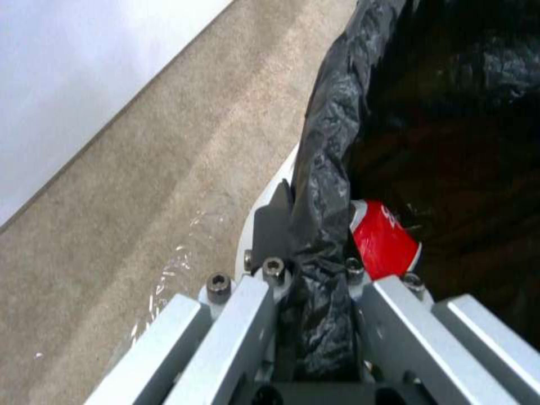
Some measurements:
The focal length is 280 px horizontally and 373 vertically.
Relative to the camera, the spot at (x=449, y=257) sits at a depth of 24 centimeters.
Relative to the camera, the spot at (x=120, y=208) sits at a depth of 43 centimeters.
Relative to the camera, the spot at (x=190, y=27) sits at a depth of 56 centimeters.
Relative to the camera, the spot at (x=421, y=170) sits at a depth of 23 centimeters.
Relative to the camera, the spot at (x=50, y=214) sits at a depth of 39 centimeters.
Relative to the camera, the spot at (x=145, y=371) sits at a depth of 6 centimeters.
